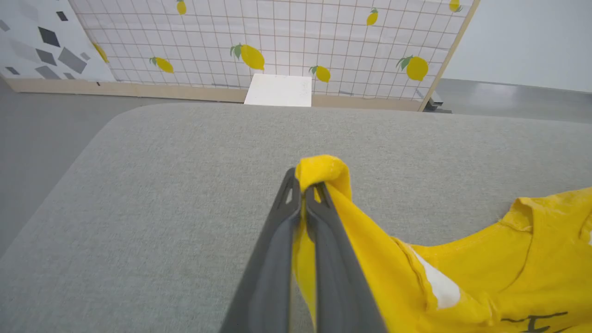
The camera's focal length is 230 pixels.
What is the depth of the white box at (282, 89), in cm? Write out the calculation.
True size ≈ 21.8 cm
Edge pixels: (248, 88), (312, 91)
Size in pixels = √((312 − 248)² + (91 − 88)²) = 64 px
Depth = focal length × true size / size in pixels = 230 × 21.8 / 64 = 78.3 cm
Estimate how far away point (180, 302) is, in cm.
18.8
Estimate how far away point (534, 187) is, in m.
0.270
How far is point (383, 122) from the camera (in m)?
0.352
